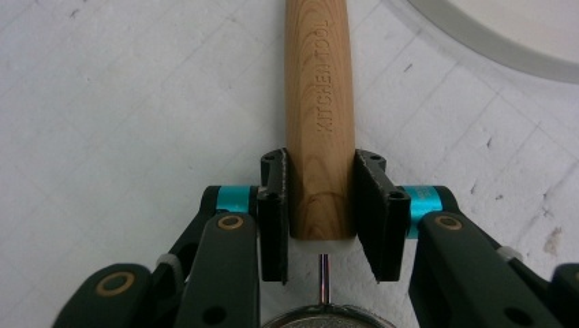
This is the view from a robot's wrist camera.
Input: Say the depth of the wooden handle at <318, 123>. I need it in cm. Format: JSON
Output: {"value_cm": 8.3}
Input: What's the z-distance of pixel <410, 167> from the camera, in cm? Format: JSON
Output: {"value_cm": 11.0}
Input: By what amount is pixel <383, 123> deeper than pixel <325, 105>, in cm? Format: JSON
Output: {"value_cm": 2.7}
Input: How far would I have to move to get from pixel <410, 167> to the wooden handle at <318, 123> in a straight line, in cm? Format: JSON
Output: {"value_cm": 4.7}
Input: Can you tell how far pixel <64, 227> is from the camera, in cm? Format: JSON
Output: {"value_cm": 10.4}
